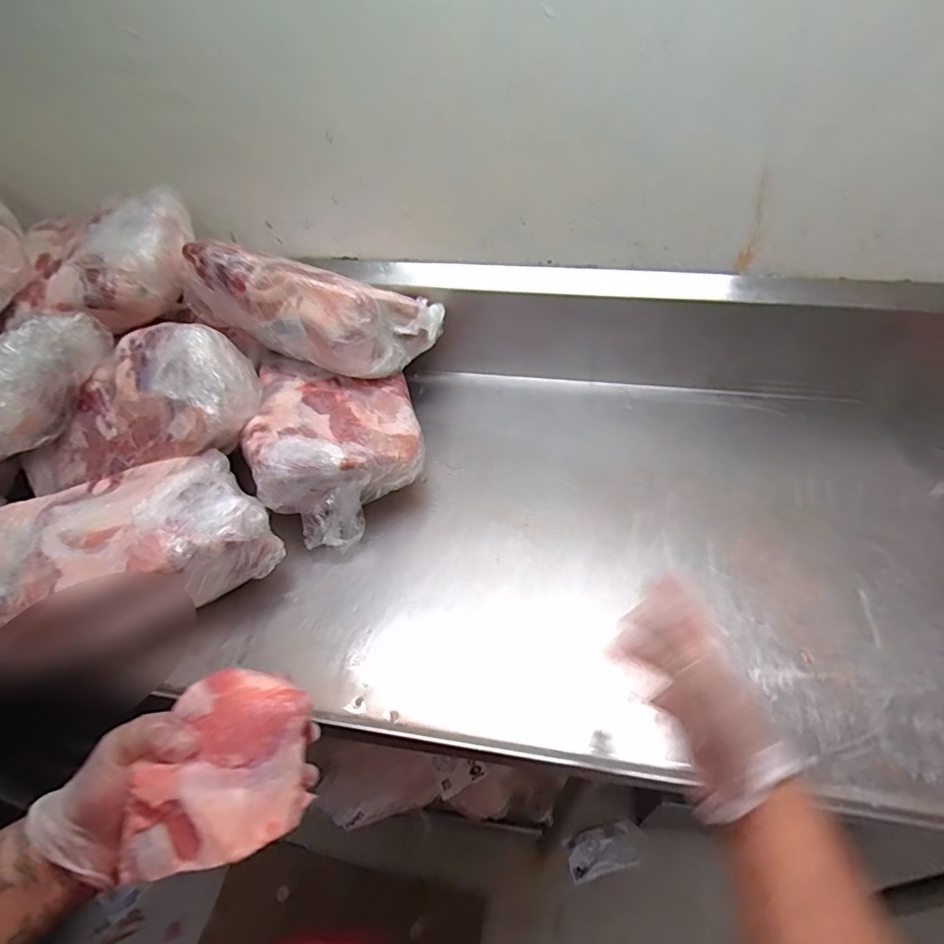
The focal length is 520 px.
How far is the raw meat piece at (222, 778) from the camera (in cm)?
36.6
